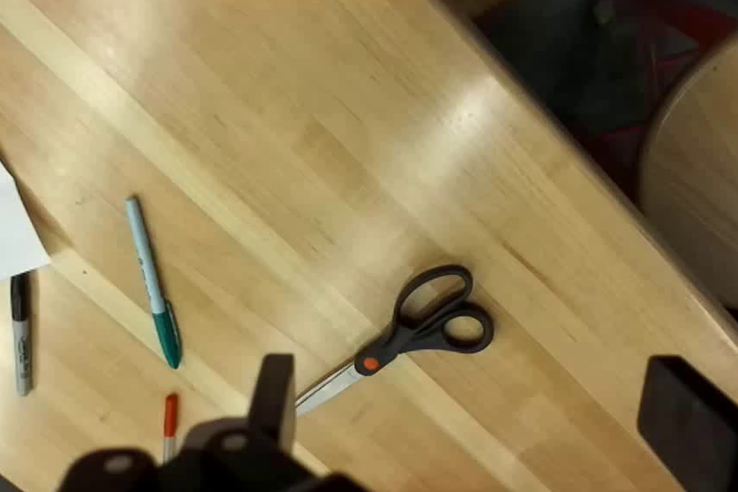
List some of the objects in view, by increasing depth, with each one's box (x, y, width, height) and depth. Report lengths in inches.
- black scissors: [296, 264, 198, 152], 17.4 in
- green marker: [126, 196, 55, 173], 18.7 in
- black marker: [10, 272, 22, 124], 19.6 in

